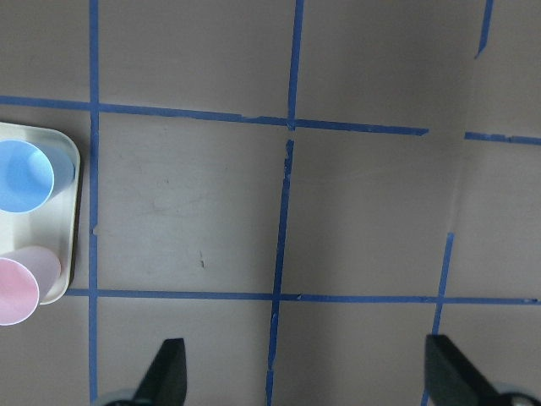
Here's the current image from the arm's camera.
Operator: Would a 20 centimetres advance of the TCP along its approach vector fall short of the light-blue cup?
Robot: yes
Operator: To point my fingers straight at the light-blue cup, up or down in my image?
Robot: up
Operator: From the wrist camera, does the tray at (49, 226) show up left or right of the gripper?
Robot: left
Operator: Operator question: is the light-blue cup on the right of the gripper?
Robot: no
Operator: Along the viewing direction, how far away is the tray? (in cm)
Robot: 43.4 centimetres
